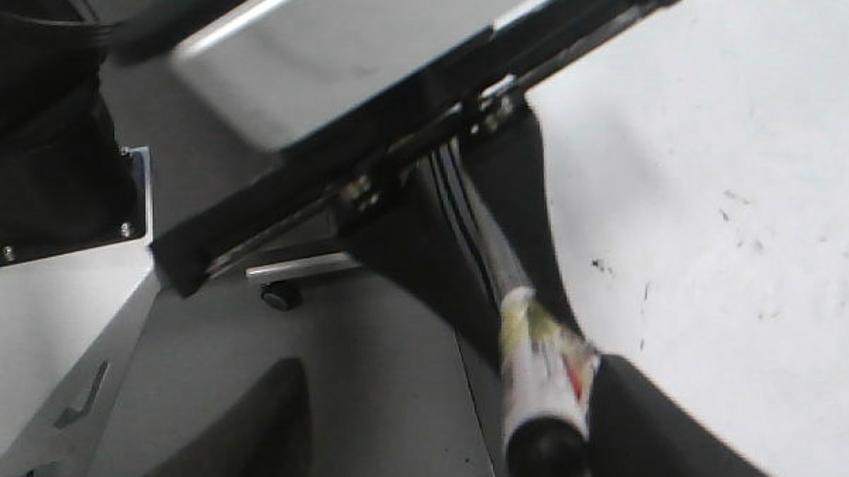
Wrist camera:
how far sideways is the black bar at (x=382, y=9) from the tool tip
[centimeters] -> 1.2 left
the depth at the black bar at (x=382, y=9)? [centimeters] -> 10.6
